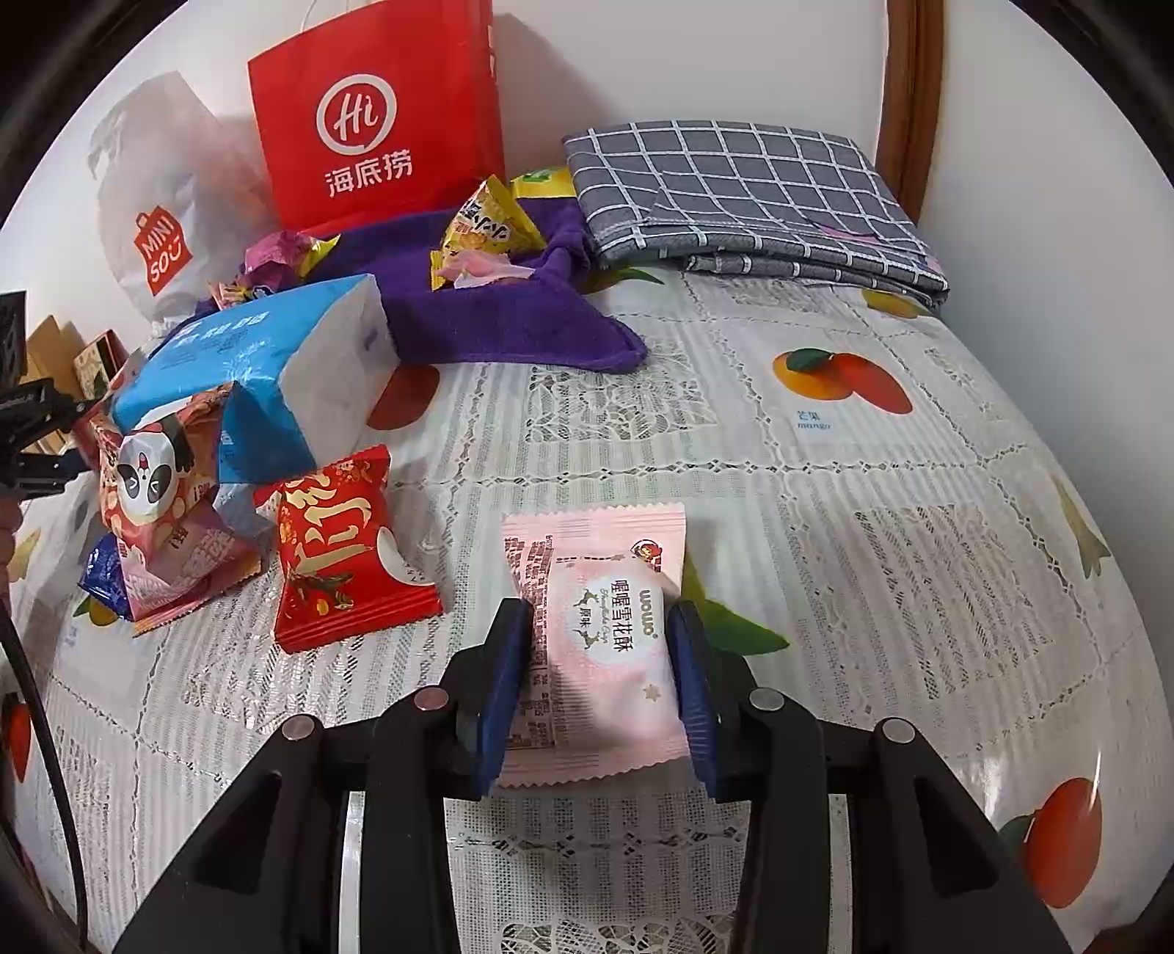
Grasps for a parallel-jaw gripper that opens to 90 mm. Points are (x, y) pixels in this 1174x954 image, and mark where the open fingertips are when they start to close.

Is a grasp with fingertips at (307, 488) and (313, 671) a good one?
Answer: No

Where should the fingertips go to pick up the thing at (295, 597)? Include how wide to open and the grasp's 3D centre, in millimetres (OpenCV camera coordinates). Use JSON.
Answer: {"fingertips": [[272, 583], [427, 511]], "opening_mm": 63, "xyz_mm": [-83, 16, 134]}

